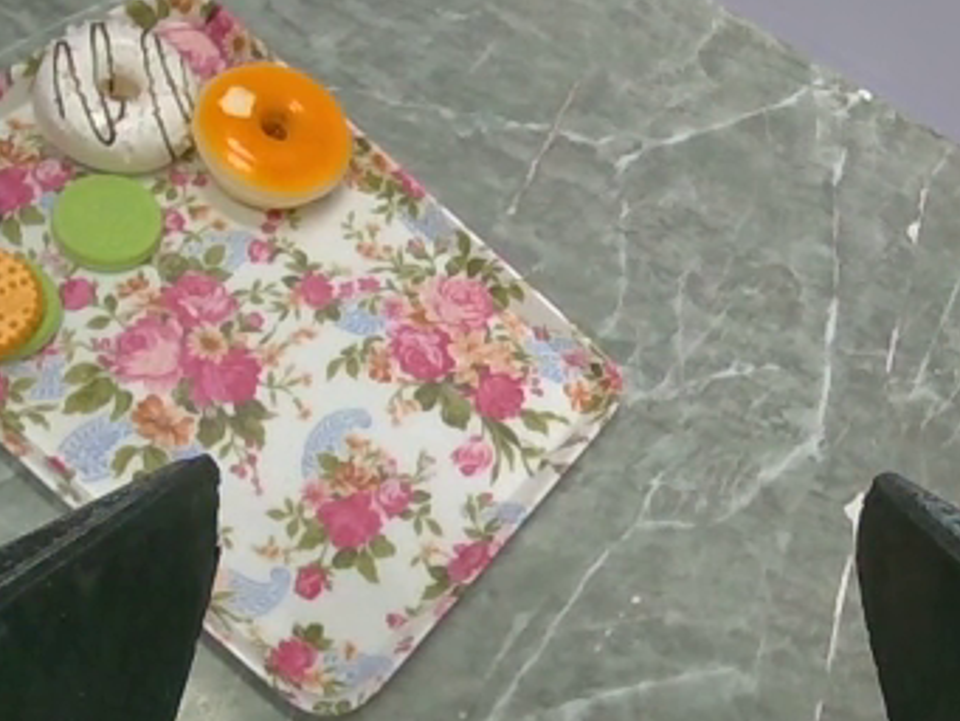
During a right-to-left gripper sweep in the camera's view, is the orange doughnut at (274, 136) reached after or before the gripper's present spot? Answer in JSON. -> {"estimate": "after"}
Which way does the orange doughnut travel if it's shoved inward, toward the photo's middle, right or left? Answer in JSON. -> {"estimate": "right"}
